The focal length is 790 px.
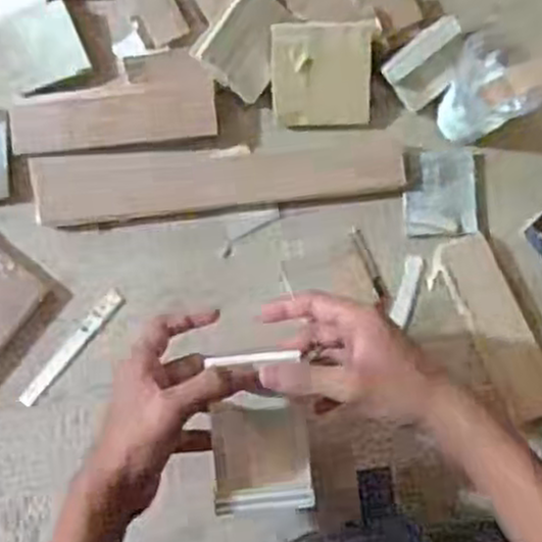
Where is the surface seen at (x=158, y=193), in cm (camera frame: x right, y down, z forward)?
(-9.7, -6.7, 68.4)

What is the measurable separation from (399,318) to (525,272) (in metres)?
0.116

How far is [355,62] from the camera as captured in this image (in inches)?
25.84

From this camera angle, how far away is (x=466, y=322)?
657 millimetres

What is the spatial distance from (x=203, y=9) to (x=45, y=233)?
240mm

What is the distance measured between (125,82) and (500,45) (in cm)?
32.0

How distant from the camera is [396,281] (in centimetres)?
66.9

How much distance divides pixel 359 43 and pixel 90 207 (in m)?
0.266

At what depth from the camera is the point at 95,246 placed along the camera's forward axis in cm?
67.4

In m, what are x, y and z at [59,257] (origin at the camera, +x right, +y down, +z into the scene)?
(-0.180, -0.011, 0.671)

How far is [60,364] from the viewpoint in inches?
26.14

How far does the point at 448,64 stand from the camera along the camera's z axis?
656mm

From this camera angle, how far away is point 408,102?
2.198ft

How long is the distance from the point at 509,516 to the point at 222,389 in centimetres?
18.8

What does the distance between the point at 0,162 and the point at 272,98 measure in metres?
0.238

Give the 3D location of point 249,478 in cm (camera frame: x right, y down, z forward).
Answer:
(-1.5, 14.3, 54.4)

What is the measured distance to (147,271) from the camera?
676 mm

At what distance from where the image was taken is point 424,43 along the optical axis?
659 millimetres
